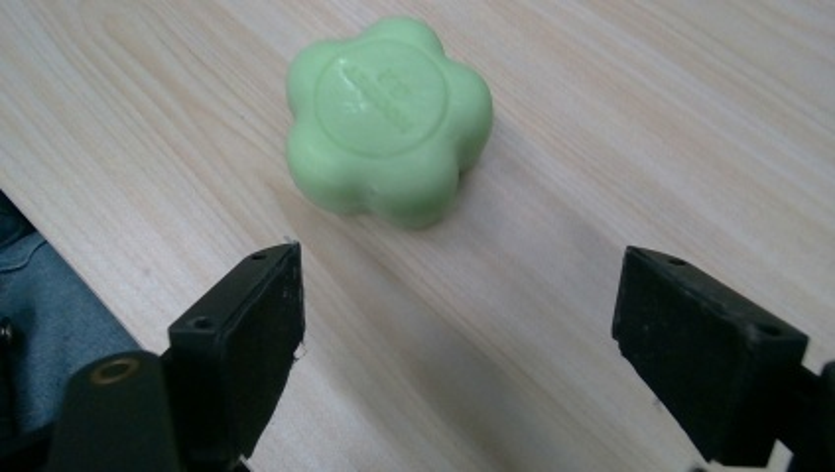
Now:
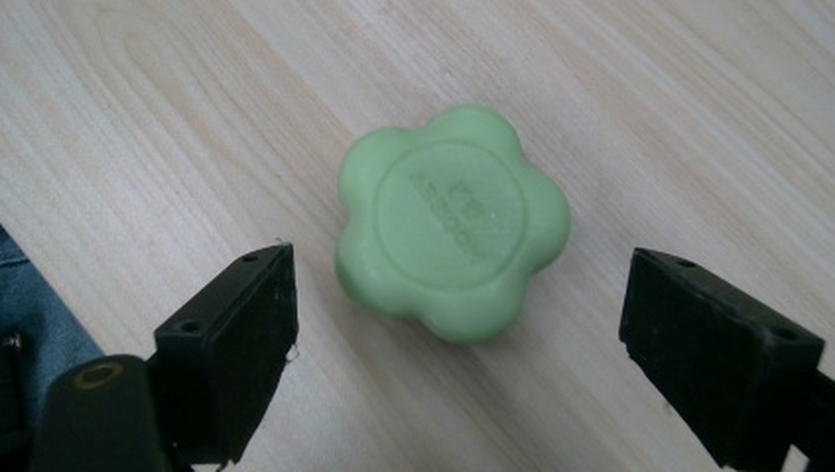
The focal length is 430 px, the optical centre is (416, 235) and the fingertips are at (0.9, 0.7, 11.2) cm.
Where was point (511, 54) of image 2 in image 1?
[440, 0]
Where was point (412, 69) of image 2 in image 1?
[354, 20]
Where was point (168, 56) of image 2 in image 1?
[141, 29]
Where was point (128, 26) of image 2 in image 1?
[106, 9]
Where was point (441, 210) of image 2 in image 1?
[373, 94]
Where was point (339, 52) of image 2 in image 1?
[292, 14]
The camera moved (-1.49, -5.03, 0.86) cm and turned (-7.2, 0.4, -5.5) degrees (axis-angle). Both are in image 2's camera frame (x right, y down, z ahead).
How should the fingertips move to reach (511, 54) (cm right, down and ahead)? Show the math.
Match in image 1: (440, 0)
Lens distortion: small
Corrected for the turn = (440, 0) rotated by (7.2, -0.4, 5.5) degrees = (466, -72)
Shift in y = -72 − 54 = -126 px
Pixels from centre = -72 − 235 = -307 px
Depth = (focal length × move down − pixels from centre × move ahead) / shift = (430 × (-5.03) − (-307) × 0.86) / (-126) = (-2162.9 − (-264.02)) / (-126) = -1898.88 / (-126) = 15.1 cm
Right of the camera = (x − centre x) × depth / focal length = (511 − 416) × 15.1 / 430 = 3.3 cm
Down from the camera = (y − centre y) × depth / focal length = (54 − 235) × 15.1 / 430 = -6.4 cm
Offset = (right, down, depth) − fingertips = (3.3, -6.4, 15.1) − (0.9, 0.7, 11.2) = (2.4, -7.1, 3.9) cm
Between the fingers? no
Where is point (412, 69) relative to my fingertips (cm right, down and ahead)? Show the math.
Match in image 1: (354, 20)
Lens distortion: small
Corrected for the turn = (354, 20) rotated by (7.2, -0.4, 5.5) degrees = (371, -58)
Shift in y = -58 − 69 = -127 px
Pixels from centre = -58 − 235 = -293 px
Depth = (focal length × move down − pixels from centre × move ahead) / shift = (430 × (-5.03) − (-293) × 0.86) / (-127) = (-2162.9 − (-251.98)) / (-127) = -1910.92 / (-127) = 15.0 cm
Right of the camera = (x − centre x) × depth / focal length = (412 − 416) × 15.0 / 430 = -0.1 cm
Down from the camera = (y − centre y) × depth / focal length = (69 − 235) × 15.0 / 430 = -5.8 cm
Offset = (right, down, depth) − fingertips = (-0.1, -5.8, 15.0) − (0.9, 0.7, 11.2) = (-1.0, -6.5, 3.8) cm
Between the fingers? no
